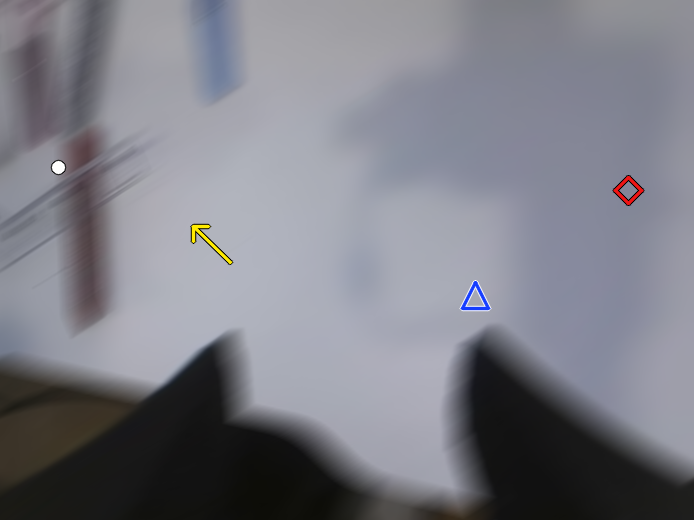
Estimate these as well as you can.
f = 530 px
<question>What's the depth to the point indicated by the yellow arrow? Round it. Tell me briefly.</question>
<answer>It's roughly 35 centimetres from the lens.</answer>
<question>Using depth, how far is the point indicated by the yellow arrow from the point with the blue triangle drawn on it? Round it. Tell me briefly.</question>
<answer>Looks like 19 centimetres.</answer>
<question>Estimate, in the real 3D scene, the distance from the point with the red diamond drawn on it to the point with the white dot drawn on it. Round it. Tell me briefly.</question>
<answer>It comes to 36 centimetres.</answer>
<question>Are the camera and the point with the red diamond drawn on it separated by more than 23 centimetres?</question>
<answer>Yes</answer>
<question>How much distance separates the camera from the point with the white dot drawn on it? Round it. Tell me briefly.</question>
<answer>I'd say 37 centimetres.</answer>
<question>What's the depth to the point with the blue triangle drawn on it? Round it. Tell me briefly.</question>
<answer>Somewhere near 31 centimetres.</answer>
